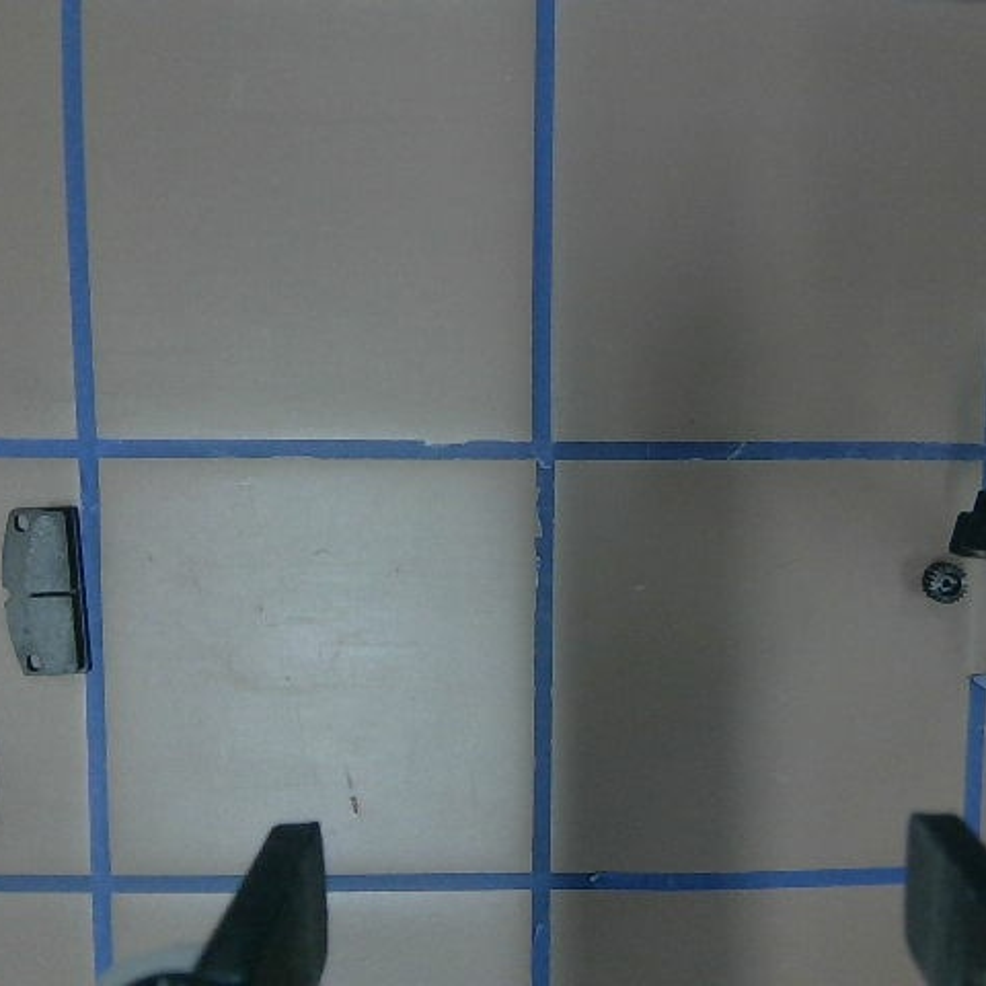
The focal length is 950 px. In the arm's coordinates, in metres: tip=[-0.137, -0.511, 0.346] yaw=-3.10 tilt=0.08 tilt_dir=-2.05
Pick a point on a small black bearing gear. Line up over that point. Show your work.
Small black bearing gear: at (943, 576)
Going straight down, the gripper lands at: (539, 573)
Gap right in the picture: about 0.217 m
Gap up in the picture: about -0.007 m
Picture right, in the arm's axes = (cos(yaw), sin(yaw)) = (cos(-3.10), sin(-3.10)) = (-0.999, -0.042)
Picture up, in the arm's axes = (-sin(yaw), cos(yaw)) = (0.042, -0.999)
Move = gap right * picture right + gap up * picture up = 0.217 * (-0.999, -0.042) + (-0.007) * (0.042, -0.999) = (-0.217, -0.002) m
Target = tip + move = (-0.137, -0.511) + (-0.217, -0.002) = (-0.354, -0.513) m
Length of the move = sqrt((-0.217)^2 + (-0.002)^2) = 0.217 m
Lined up before moving (within 0.02 m)? 0.217 >= 0.02, so no
